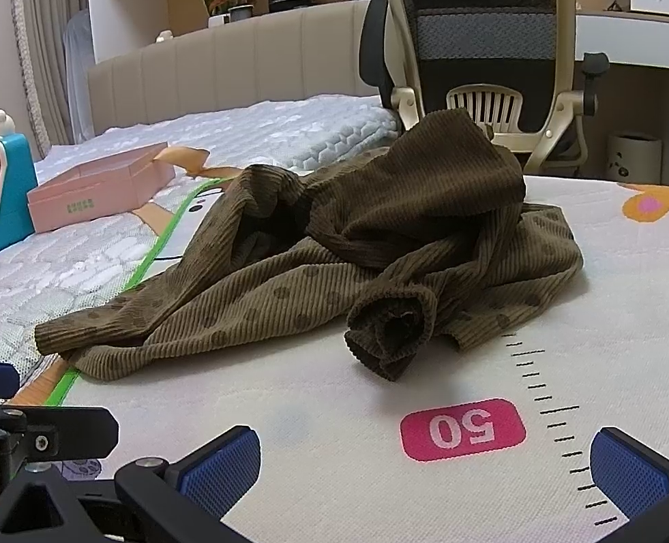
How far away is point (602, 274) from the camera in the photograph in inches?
13.03

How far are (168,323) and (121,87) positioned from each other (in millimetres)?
1950

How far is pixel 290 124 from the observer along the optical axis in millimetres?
1188

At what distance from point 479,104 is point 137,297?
1.07 m

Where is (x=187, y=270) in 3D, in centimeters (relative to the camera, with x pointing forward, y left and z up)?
(34.7, 10.4, 0.2)

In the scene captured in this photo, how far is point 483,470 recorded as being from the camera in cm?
20.7

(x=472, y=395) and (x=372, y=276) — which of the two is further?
(x=372, y=276)

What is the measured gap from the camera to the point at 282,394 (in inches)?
10.93

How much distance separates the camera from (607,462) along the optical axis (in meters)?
0.11

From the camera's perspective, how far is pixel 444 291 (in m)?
0.28

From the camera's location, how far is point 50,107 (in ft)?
7.95

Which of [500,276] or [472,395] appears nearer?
[472,395]

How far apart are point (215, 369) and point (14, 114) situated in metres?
2.80

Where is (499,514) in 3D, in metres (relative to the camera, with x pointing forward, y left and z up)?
(0.183, -0.065, -0.100)

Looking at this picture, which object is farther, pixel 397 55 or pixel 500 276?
pixel 397 55

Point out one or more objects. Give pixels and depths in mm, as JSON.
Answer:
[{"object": "office chair", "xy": [484, 48], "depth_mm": 1137}, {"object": "pink box", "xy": [96, 195], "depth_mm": 682}]

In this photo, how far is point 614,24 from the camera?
4.160ft

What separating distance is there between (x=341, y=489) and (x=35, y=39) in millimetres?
2994
